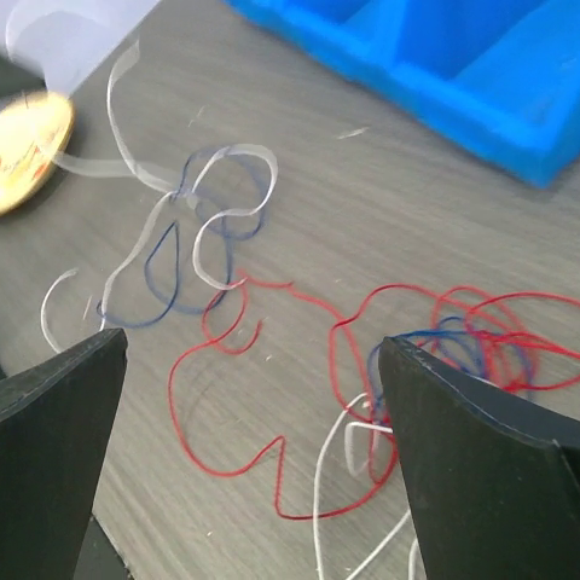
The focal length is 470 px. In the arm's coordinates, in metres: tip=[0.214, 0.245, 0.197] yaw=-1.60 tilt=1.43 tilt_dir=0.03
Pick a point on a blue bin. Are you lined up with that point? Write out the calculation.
Blue bin: pixel (532, 83)
Spot straight below the gripper: (369, 458)
Error right in the picture ≈ 0.160 m
Error up in the picture ≈ 0.265 m
Picture right, in the arm's axes = (cos(yaw), sin(yaw)) = (cos(-1.60), sin(-1.60)) = (-0.029, -1.000)
Picture up, in the arm's axes = (-sin(yaw), cos(yaw)) = (1.000, -0.029)
Move = error right × picture right + error up × picture up = 0.160 × (-0.029, -1.000) + 0.265 × (1.000, -0.029) = (0.260, -0.168) m
Target = tip + move = (0.214, 0.245) + (0.260, -0.168) = (0.474, 0.077) m
Distance to move = √(0.260² + (-0.168)²) = 0.310 m
Lined up (within 0.02 m)? 0.310 ≥ 0.02, so no
